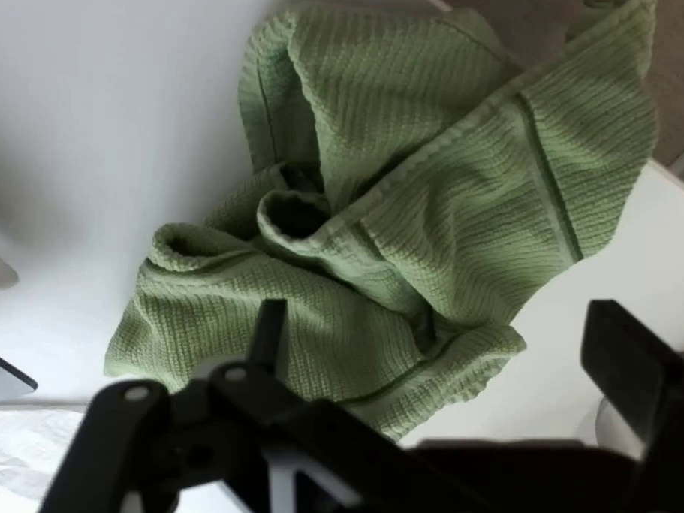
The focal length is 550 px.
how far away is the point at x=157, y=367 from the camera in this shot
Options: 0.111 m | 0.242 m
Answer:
0.242 m
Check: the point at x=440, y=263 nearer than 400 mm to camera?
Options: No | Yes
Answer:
Yes
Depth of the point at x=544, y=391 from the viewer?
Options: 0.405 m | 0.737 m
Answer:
0.405 m
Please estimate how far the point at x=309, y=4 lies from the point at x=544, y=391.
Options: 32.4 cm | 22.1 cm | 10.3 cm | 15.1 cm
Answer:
32.4 cm
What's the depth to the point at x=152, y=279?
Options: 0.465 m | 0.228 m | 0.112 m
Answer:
0.228 m
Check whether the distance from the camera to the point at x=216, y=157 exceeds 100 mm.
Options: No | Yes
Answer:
Yes
